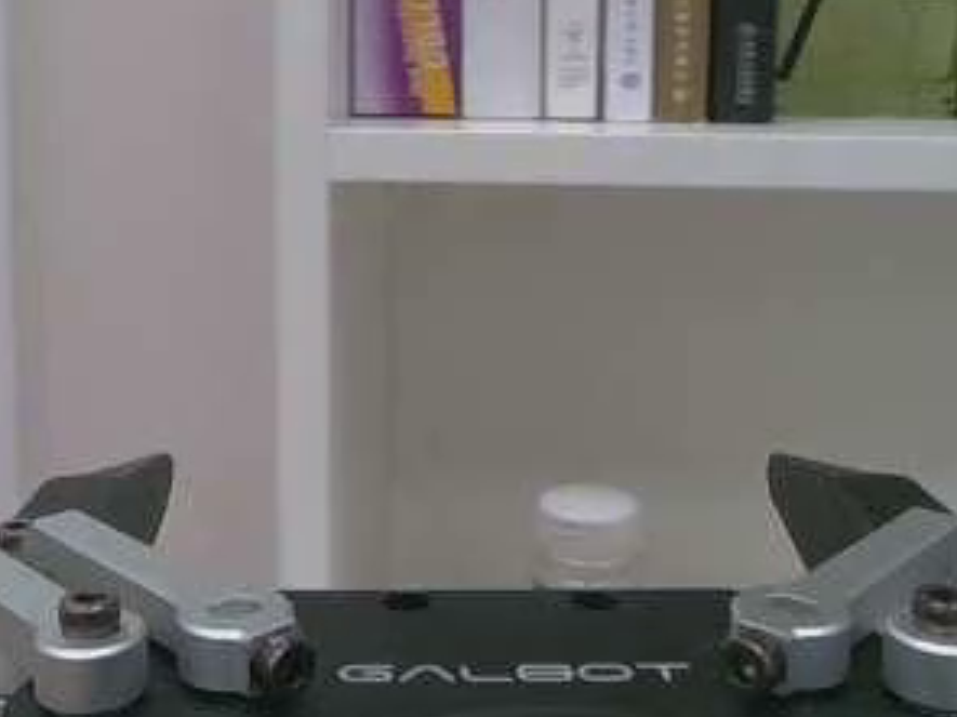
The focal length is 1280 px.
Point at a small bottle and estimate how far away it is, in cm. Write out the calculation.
Location: (585, 527)
Edge pixels: (536, 536), (640, 536)
Span in pixels = 640 − 536 = 104 px
Real span ≈ 3.8 cm
Depth = focal length × real span ÷ span in pixels = 1280 × 3.8 ÷ 104 = 46.8 cm
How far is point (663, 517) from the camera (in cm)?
68.9
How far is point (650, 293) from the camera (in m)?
0.676
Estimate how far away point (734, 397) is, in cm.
67.9
